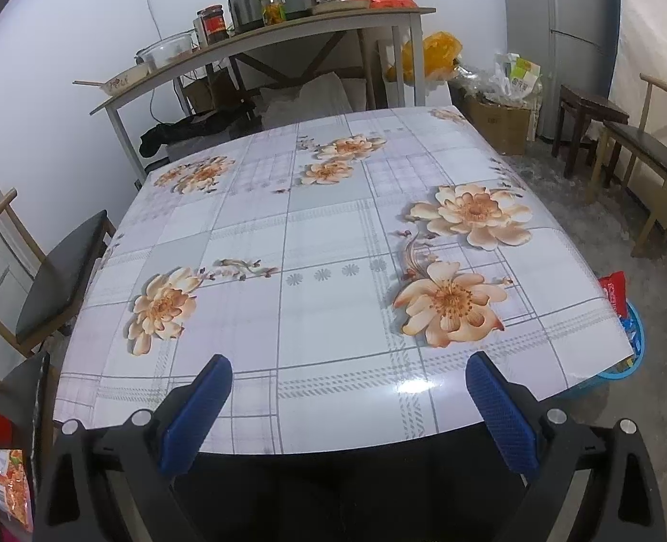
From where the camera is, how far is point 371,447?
15.6 centimetres

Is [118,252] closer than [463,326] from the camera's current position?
No

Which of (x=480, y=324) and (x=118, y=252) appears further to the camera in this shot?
(x=118, y=252)

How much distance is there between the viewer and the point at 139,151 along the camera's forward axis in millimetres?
977

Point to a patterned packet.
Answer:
(7,479)

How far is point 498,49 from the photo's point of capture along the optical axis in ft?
4.636

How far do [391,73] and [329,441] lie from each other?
191.0 cm

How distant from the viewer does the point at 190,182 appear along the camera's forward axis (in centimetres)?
48.2

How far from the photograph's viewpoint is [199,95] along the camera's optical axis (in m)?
1.350

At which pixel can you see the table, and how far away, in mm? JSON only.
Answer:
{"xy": [329, 240], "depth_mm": 288}

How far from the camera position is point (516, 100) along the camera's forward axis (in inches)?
43.03

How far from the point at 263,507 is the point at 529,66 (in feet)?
6.709

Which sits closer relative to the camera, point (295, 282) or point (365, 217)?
point (295, 282)

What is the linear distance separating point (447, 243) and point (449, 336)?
0.099 metres

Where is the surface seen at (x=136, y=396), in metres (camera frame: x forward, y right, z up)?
(0.198, -0.175, -0.108)

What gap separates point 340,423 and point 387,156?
355 millimetres

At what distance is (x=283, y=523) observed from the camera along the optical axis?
0.458ft

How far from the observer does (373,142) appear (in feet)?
1.450

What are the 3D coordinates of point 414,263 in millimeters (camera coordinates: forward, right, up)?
(248, 70, 7)
